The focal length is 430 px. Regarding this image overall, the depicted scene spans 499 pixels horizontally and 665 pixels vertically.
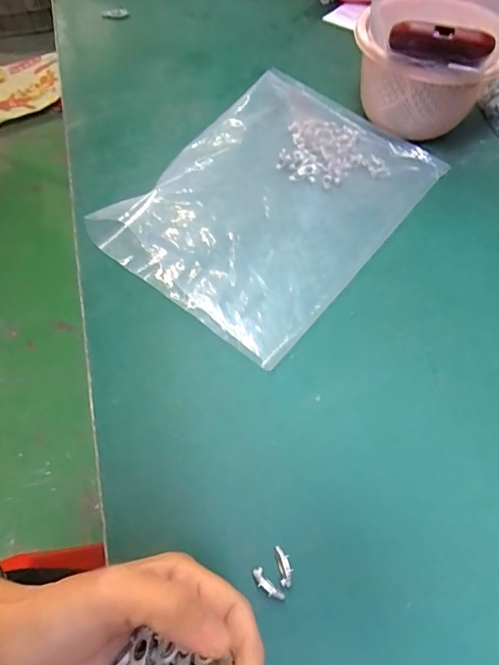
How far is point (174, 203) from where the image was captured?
401 millimetres

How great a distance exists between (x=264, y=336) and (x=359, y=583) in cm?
17.0

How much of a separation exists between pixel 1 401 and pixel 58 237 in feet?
1.587

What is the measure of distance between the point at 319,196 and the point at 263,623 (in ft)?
1.114

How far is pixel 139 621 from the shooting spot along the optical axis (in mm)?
169

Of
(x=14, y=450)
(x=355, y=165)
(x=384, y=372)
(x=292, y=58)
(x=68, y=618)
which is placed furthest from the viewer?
(x=14, y=450)

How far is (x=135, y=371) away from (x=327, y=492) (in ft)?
0.521

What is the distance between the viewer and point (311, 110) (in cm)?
45.3

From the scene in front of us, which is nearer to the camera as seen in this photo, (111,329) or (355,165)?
(111,329)

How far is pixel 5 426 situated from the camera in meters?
1.057

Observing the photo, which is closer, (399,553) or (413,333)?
(399,553)

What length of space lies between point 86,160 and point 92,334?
0.209 meters

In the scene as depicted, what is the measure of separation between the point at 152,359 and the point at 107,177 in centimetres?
21.6

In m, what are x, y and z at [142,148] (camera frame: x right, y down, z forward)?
(-0.113, -0.195, 0.454)

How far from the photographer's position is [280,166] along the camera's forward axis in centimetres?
42.9

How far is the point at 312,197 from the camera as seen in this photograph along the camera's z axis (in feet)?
1.320

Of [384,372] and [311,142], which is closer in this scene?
[384,372]

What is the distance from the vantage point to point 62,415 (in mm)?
1053

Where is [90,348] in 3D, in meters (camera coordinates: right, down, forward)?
(-0.124, 0.013, 0.333)

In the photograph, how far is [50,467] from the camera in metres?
1.011

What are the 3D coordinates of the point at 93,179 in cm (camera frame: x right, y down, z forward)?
(-15.6, -15.4, 43.1)

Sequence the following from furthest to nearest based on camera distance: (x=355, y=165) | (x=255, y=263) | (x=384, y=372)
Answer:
1. (x=355, y=165)
2. (x=255, y=263)
3. (x=384, y=372)

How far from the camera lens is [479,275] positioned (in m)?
0.370
